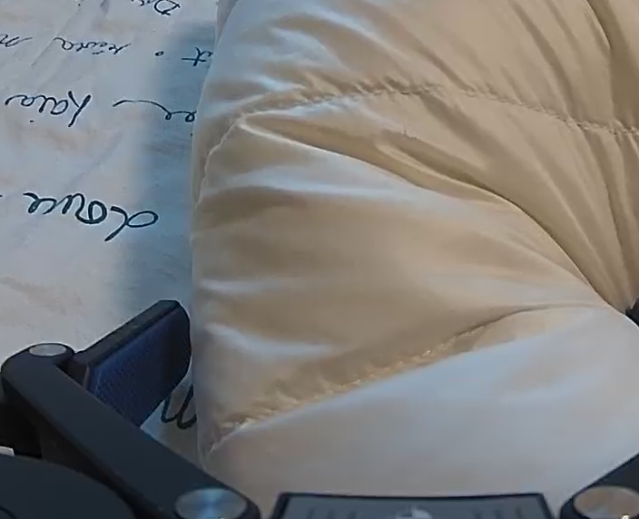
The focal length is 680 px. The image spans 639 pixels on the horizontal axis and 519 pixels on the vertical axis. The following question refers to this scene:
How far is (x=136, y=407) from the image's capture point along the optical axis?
4.65 inches

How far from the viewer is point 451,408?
0.307 feet

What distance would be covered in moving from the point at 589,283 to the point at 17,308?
142mm

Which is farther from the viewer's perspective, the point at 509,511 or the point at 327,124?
the point at 327,124

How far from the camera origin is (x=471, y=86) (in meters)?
0.126

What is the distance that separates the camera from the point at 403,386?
9.7 cm

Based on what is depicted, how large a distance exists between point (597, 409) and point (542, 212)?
0.159 feet

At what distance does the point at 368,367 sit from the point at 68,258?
0.389 ft

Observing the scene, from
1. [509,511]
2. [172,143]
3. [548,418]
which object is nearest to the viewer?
[509,511]

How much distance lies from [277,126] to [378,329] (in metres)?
0.043

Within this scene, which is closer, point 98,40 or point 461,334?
point 461,334

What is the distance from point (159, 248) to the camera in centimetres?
19.5

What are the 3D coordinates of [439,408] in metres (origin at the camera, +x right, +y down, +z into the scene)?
(0.016, 0.021, 0.094)

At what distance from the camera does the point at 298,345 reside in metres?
0.106

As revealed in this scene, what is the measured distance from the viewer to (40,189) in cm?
21.2

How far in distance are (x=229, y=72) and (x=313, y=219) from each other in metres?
0.044

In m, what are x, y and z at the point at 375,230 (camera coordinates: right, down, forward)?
(0.009, -0.005, 0.110)

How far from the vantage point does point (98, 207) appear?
208 millimetres

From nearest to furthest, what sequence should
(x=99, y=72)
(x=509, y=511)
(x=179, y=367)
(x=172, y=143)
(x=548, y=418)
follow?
(x=509, y=511), (x=548, y=418), (x=179, y=367), (x=172, y=143), (x=99, y=72)

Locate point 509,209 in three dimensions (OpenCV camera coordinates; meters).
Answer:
(0.035, -0.009, 0.122)

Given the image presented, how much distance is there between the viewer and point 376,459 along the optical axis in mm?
94
